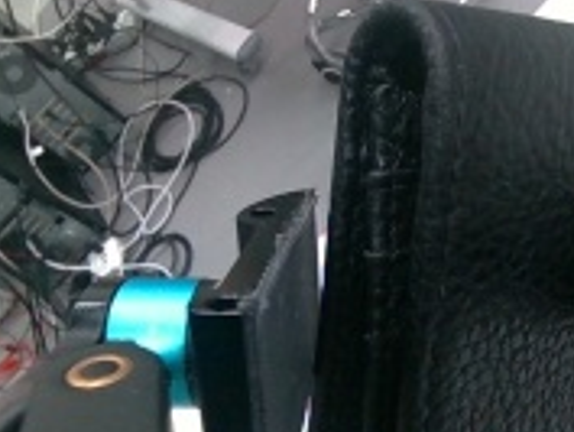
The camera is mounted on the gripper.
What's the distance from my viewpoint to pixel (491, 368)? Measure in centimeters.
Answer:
9.1 centimeters
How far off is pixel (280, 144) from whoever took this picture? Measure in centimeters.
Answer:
137.3 centimeters
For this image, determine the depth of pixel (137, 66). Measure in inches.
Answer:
68.4 inches
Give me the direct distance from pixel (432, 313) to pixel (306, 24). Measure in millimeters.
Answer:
1455 millimeters
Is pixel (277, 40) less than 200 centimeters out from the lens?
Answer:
yes
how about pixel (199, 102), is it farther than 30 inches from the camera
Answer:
yes
